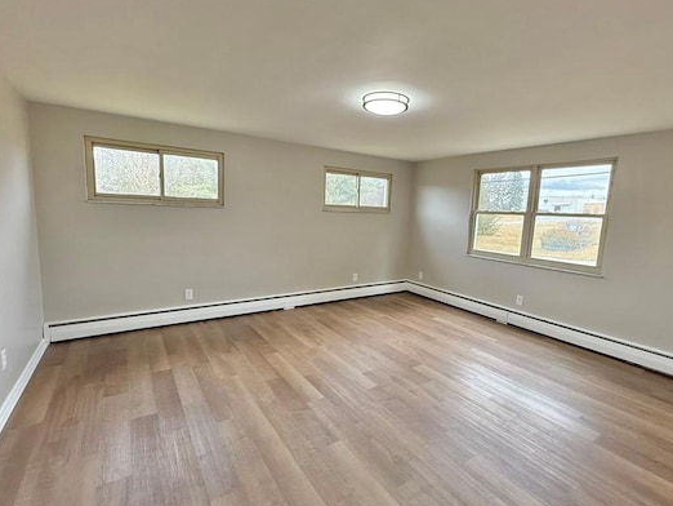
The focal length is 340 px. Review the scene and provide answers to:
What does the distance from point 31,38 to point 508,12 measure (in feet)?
8.21

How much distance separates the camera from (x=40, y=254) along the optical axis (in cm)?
342

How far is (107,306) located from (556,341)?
16.5 feet

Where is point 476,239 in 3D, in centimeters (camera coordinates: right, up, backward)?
(211, 20, -489)

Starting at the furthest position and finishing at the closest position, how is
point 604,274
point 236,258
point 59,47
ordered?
point 236,258 > point 604,274 > point 59,47

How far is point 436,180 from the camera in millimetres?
5427

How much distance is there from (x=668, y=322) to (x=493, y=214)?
2.24 metres

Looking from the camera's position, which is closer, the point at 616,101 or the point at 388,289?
the point at 616,101

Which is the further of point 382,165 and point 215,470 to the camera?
point 382,165

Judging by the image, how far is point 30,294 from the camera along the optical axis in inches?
120

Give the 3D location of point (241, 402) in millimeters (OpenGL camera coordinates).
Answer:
(-684, -1097, -2518)

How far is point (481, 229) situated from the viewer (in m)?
4.83

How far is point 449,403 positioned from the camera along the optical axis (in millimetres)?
2513

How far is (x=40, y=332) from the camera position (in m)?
3.34

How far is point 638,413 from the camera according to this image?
237cm

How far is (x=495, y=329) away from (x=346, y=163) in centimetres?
316

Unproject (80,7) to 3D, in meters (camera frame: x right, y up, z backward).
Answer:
(-1.18, 1.14, -1.64)

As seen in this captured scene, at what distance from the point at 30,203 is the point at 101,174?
2.11ft

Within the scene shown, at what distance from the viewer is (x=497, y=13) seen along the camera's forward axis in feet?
4.75

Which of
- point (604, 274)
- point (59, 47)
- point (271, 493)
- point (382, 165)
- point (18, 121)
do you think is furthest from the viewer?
point (382, 165)

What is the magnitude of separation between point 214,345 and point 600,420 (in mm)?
3383

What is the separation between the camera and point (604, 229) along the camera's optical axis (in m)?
3.44

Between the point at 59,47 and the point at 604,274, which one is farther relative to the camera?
the point at 604,274
